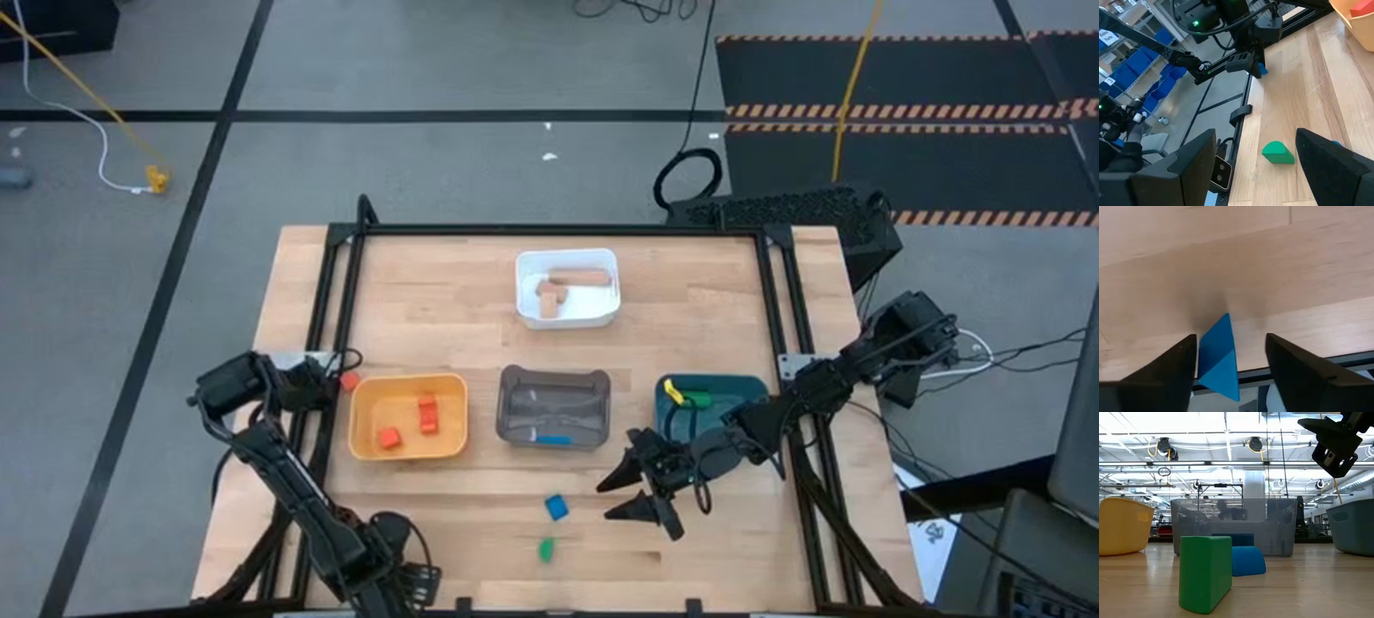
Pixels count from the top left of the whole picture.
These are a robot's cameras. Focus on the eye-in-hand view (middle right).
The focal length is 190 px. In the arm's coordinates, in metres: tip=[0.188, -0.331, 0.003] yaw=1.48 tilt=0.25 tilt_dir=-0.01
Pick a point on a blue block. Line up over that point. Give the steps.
Blue block: at (1219, 358)
Spot straight below the gripper: (1229, 343)
Error right in the picture ≈ -0.008 m
Error up in the picture ≈ 0.007 m, after correcting for the viewing angle (in raw pixels, the point is below the landing spot)
Picture right, in the arm's axes = (cos(yaw), sin(yaw)) = (cos(1.48), sin(1.48)) = (0.091, 0.996)
Picture up, in the arm's axes = (-sin(yaw), cos(yaw)) = (-0.996, 0.091)
Move = error right × picture right + error up × picture up = -0.008 × (0.091, 0.996) + 0.007 × (-0.996, 0.091) = (-0.008, -0.007) m
New position = tip + move = (0.188, -0.331) + (-0.008, -0.007) = (0.180, -0.338) m
Distance to move = √((-0.008)² + (-0.007)²) = 0.011 m
Lined up before the move (within 0.02 m)? 0.011 < 0.02, so yes
